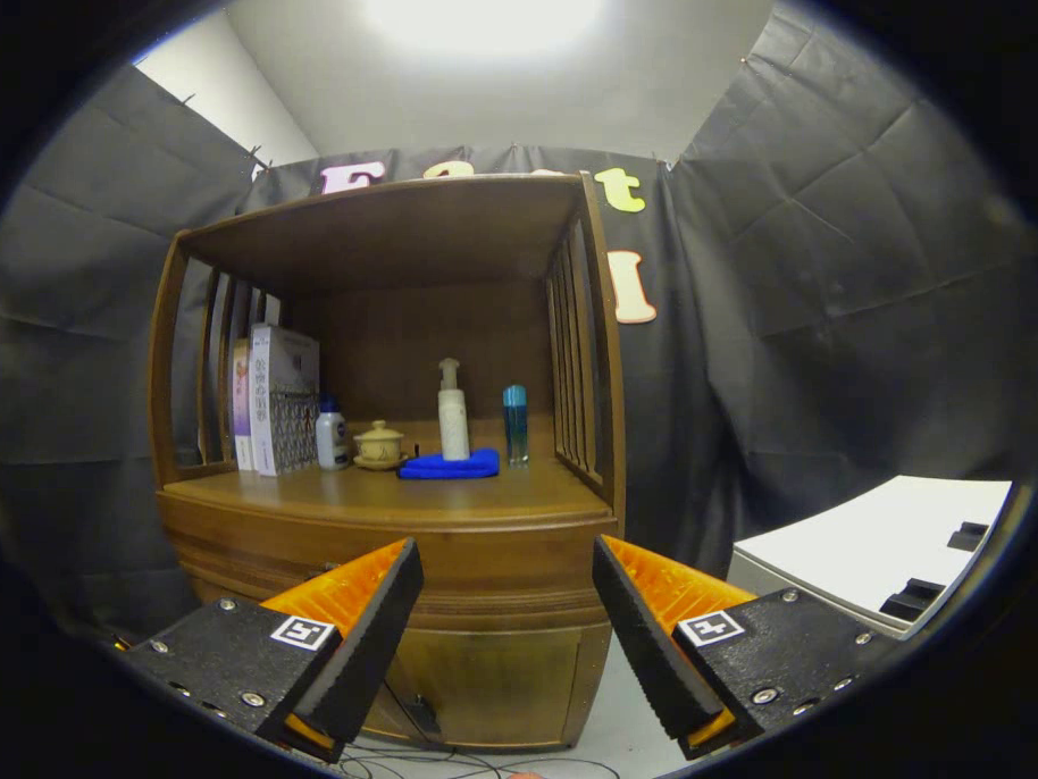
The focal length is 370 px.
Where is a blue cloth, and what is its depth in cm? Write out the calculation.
Location: (419, 468)
Endpoints: (401, 467), (499, 462)
Apparent span = √((499 - 401)² + (467 - 462)²) = 98 px
Real span ≈ 14.2 cm
Depth = focal length · real span / apparent span = 370 · 14.2 / 98 = 53.6 cm
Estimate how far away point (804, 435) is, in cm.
68.7
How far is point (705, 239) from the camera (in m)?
1.03
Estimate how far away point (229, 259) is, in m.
0.43
